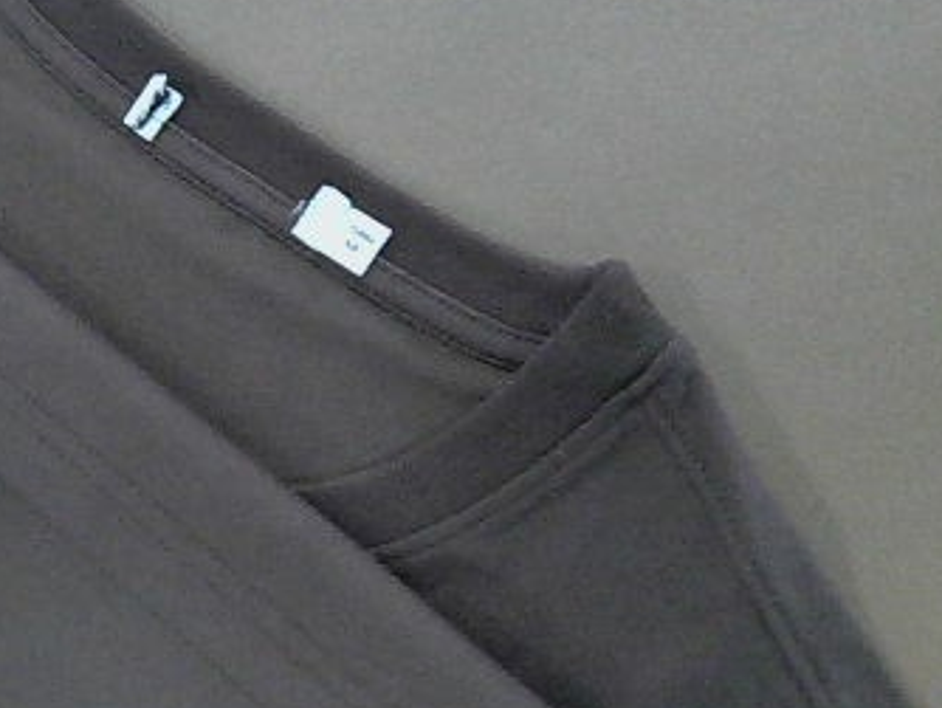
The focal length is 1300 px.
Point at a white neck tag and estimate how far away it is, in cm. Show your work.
Pixel: (334, 224)
Edge pixels: (306, 206), (376, 253)
Span in the image = sqrt((376 - 306)**2 + (253 - 206)**2) = 84 px
Actual span ~ 1.9 cm
Depth = focal length * actual span / span in the image = 1300 * 1.9 / 84 = 29.4 cm
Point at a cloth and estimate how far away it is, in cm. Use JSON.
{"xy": [7, 610], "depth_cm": 30.7}
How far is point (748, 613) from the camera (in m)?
0.26
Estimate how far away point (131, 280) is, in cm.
30.0
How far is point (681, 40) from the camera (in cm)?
26.4
